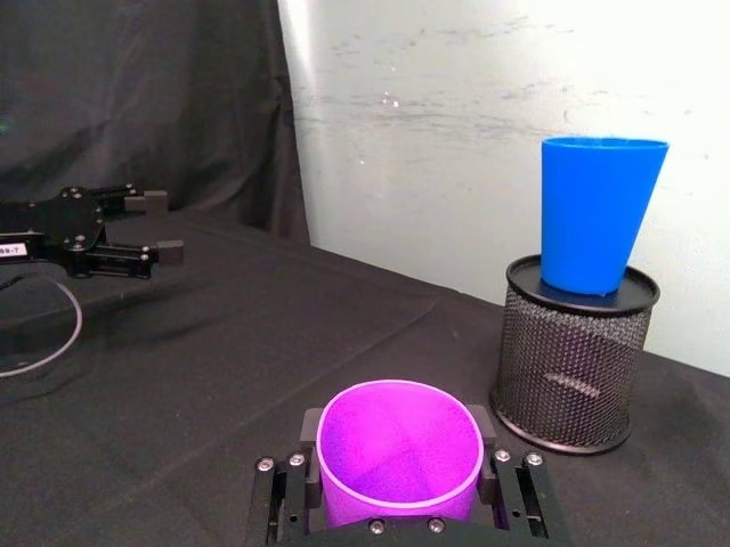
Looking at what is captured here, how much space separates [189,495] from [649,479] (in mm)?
255

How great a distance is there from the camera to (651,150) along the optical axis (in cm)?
21.4

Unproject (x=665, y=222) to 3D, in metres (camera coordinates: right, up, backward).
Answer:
(0.401, 0.069, -0.592)

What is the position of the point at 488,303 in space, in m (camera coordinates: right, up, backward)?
(0.126, -0.030, -0.455)

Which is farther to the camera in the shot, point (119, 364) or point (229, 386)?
point (119, 364)

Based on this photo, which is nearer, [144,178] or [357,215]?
[144,178]

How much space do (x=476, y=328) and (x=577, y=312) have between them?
17.9 cm

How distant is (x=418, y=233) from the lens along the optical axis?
0.877 metres

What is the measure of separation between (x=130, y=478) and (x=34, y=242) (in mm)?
178

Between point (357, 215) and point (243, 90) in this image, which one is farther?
point (357, 215)

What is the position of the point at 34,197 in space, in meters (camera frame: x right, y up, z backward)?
(-0.517, 0.121, -0.699)

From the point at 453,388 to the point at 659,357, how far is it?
177 mm

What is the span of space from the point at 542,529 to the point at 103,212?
386 millimetres

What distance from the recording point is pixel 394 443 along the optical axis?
0.545ft

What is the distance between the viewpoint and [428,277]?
0.894 metres

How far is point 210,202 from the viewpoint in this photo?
85.5 centimetres

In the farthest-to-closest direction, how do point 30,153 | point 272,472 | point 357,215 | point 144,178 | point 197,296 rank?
point 357,215 → point 144,178 → point 30,153 → point 197,296 → point 272,472

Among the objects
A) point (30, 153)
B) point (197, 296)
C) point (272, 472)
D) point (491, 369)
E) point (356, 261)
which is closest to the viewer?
point (272, 472)

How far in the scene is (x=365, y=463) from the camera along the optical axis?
16.6 cm

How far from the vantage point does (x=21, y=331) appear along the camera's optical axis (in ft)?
1.341

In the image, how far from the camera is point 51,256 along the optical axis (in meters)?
0.317

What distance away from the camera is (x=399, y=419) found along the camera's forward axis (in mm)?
164

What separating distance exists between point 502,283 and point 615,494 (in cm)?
56.4
